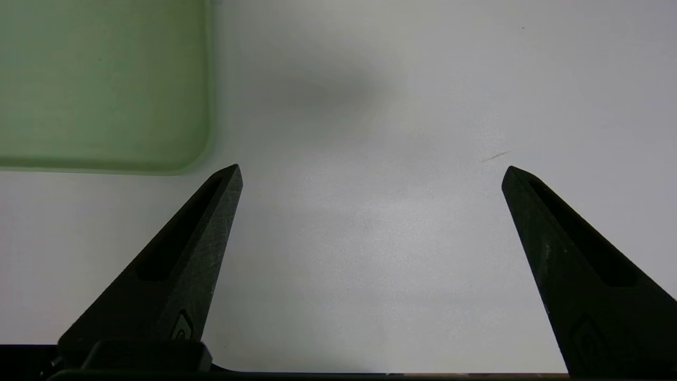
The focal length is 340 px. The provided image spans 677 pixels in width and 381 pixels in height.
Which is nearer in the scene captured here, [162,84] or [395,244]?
[162,84]

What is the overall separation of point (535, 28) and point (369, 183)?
0.153 metres

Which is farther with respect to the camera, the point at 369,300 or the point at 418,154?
the point at 369,300

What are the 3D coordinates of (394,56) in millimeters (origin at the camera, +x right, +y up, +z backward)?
(36, 91, -229)

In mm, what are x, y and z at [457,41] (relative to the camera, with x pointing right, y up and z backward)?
(78, 102, -229)

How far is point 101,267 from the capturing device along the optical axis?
0.254 meters

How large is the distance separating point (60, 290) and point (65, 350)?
263 millimetres

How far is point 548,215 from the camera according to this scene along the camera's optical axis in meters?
0.091

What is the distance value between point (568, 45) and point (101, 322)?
291mm

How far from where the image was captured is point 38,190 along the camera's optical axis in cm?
23.8

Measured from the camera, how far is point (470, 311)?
0.278 meters

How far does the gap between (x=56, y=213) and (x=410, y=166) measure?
0.255m

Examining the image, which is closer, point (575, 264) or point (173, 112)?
point (575, 264)

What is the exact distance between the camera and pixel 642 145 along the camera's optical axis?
9.91 inches

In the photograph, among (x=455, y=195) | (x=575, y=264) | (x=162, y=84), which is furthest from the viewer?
(x=455, y=195)

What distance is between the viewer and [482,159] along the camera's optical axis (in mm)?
249

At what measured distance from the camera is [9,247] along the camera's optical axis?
24.7 cm

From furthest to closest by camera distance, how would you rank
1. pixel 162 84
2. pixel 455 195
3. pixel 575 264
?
1. pixel 455 195
2. pixel 162 84
3. pixel 575 264

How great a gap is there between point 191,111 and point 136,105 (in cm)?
3.6

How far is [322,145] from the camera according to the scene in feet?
0.791

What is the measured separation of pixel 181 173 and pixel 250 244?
70mm

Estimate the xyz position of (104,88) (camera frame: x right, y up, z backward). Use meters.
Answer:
(-0.156, 0.068, -0.223)

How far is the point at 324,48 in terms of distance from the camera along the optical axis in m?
0.226
